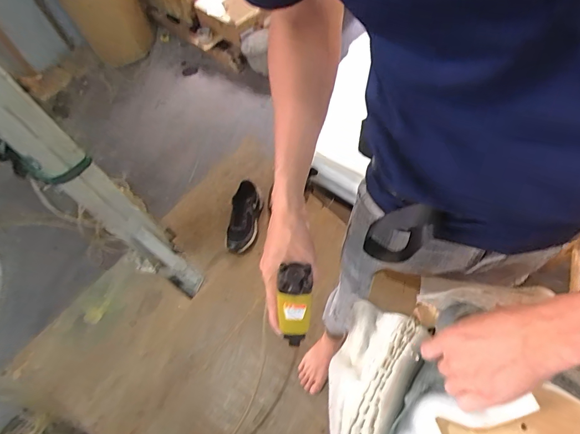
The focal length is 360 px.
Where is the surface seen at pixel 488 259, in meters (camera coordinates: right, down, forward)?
(0.253, 0.055, 0.438)

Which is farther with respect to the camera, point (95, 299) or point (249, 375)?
point (95, 299)

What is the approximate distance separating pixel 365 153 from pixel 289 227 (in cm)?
23.4

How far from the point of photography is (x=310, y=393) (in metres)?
1.12

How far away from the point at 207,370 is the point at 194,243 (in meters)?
0.47

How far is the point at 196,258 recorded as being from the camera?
138.6 centimetres

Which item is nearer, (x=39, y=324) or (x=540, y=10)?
(x=540, y=10)

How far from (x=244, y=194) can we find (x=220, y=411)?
76.2cm

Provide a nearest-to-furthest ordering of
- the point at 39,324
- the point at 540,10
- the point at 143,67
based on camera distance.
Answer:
1. the point at 540,10
2. the point at 39,324
3. the point at 143,67

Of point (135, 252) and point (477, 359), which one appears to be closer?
point (477, 359)

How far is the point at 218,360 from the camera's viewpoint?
47.49 inches

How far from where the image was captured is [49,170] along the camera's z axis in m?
1.00

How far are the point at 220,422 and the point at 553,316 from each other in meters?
1.12

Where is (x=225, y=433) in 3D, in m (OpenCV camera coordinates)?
(-0.199, 0.679, 1.123)

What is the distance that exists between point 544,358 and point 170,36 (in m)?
2.84

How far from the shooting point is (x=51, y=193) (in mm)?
1939

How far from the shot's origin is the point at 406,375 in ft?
1.35

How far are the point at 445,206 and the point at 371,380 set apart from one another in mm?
224

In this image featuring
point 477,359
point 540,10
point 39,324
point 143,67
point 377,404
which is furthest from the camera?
point 143,67

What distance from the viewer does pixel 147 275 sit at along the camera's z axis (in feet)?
4.63

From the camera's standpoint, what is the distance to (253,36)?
2.14 meters

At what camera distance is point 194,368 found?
47.15 inches

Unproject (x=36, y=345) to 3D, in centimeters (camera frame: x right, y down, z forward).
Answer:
(-87.5, 45.1, 132.8)
